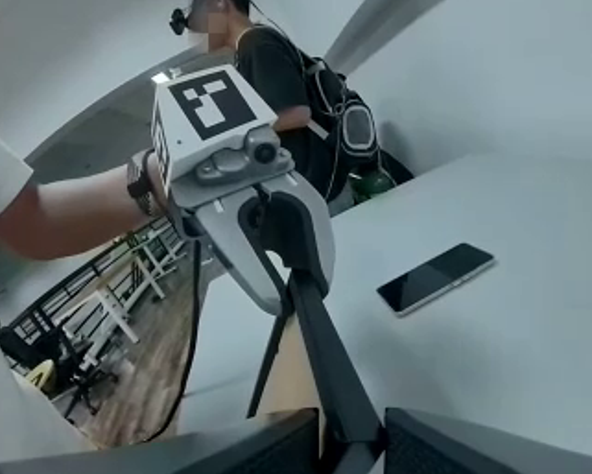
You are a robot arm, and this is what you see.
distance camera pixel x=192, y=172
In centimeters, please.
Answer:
23.0
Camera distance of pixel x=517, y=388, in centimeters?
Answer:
16.1
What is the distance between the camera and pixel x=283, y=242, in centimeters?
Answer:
27.6
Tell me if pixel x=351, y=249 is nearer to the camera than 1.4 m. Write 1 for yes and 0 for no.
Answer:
1
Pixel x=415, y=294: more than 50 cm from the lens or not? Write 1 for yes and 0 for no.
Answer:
0
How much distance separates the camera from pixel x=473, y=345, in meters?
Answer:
0.224
